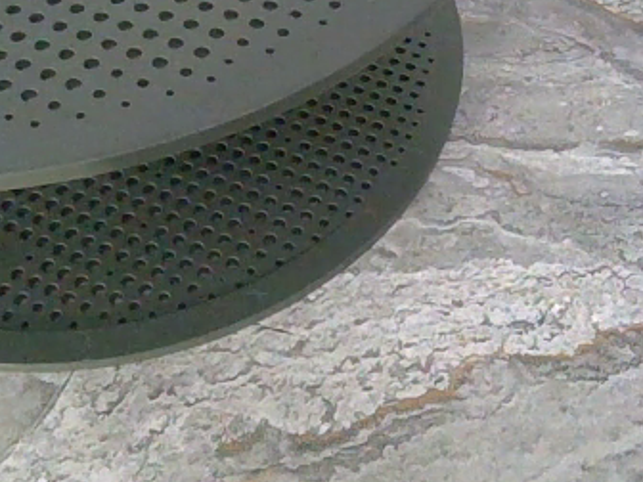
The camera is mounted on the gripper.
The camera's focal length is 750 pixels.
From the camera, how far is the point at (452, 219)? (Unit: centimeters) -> roughly 17.7 centimeters
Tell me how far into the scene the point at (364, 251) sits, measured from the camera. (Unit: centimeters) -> roughly 17.1 centimeters
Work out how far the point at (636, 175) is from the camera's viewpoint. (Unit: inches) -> roughly 7.3 inches
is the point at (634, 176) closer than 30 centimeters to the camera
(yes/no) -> yes
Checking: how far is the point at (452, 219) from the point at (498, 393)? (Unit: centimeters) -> roughly 4.2 centimeters
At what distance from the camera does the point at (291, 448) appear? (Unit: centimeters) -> roughly 14.8 centimeters
